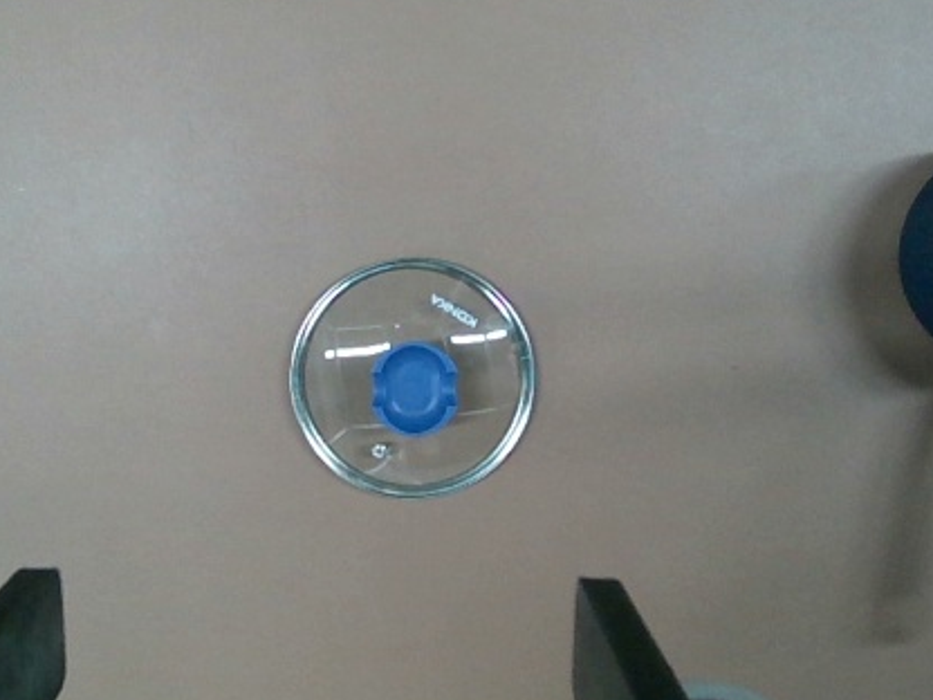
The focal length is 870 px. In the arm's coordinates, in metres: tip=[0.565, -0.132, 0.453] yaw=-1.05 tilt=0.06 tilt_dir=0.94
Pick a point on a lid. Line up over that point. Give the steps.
Lid: at (413, 378)
Spot straight below the gripper: (377, 374)
Offset right in the picture ≈ 0.024 m
Offset up in the picture ≈ -0.004 m
Picture right, in the arm's axes = (cos(yaw), sin(yaw)) = (cos(-1.05), sin(-1.05)) = (0.498, -0.867)
Picture up, in the arm's axes = (-sin(yaw), cos(yaw)) = (0.867, 0.498)
Move = offset right × picture right + offset up × picture up = 0.024 × (0.498, -0.867) + (-0.004) × (0.867, 0.498) = (0.008, -0.023) m
Target = tip + move = (0.565, -0.132) + (0.008, -0.023) = (0.573, -0.155) m
Length of the move = √(0.008² + (-0.023)²) = 0.024 m
Lined up before moving (within 0.02 m)? 0.024 ≥ 0.02, so no
